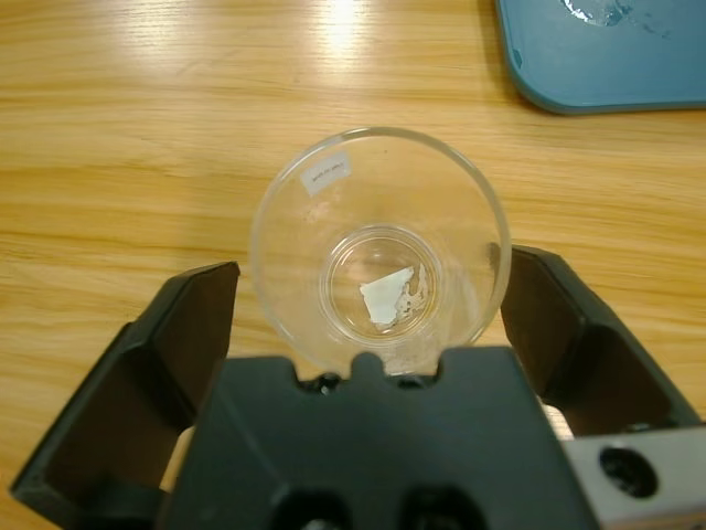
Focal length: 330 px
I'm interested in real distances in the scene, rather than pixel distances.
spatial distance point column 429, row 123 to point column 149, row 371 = 178 millimetres
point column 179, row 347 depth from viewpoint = 81 millimetres
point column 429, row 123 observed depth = 183 millimetres
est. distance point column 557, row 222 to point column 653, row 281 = 54 millimetres
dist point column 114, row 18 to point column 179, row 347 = 262 millimetres
